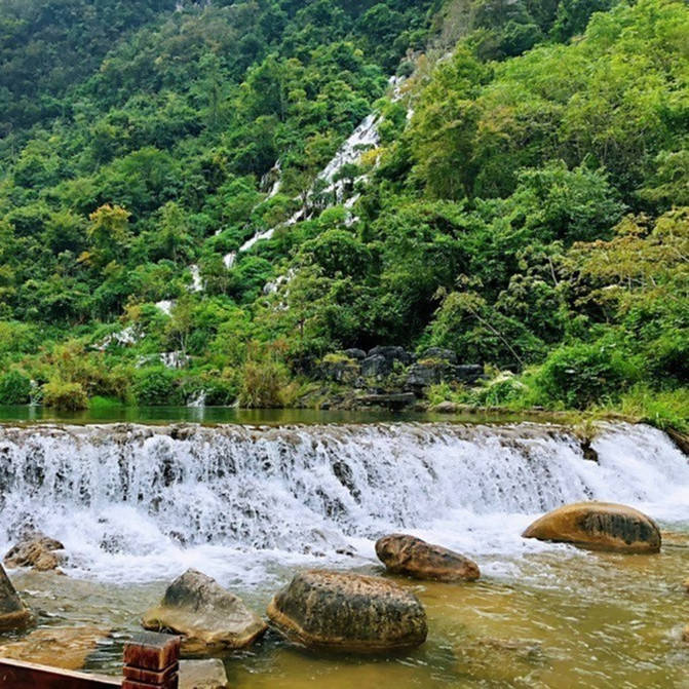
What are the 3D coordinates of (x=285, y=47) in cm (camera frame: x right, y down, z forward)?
(-574, -2912, 5866)

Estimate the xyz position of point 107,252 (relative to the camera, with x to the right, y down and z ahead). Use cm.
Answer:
(-1430, -557, 3603)

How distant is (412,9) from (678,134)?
147 feet

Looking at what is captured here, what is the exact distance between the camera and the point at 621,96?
2369cm

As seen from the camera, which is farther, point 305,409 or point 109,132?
point 109,132

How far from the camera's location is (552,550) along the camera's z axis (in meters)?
7.24

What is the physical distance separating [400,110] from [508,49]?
28.9 feet

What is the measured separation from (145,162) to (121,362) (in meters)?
26.5

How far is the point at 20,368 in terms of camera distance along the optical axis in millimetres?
21656

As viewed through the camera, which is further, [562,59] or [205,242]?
[205,242]

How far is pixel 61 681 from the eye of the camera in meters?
2.01

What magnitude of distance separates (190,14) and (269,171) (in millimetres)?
38422

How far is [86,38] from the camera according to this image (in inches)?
2712

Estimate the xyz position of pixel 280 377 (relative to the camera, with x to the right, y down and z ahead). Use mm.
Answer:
(-1972, 1018, 18516)

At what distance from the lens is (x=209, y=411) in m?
17.2

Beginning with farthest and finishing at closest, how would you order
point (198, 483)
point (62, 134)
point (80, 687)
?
1. point (62, 134)
2. point (198, 483)
3. point (80, 687)

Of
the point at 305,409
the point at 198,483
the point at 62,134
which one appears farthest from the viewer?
the point at 62,134

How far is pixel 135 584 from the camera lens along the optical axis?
5.95m

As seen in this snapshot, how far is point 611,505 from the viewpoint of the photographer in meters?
7.76

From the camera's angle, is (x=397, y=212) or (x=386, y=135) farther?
(x=386, y=135)

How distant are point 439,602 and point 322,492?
139 inches

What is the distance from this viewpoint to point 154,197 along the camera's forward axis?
4409 cm

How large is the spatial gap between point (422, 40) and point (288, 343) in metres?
43.5
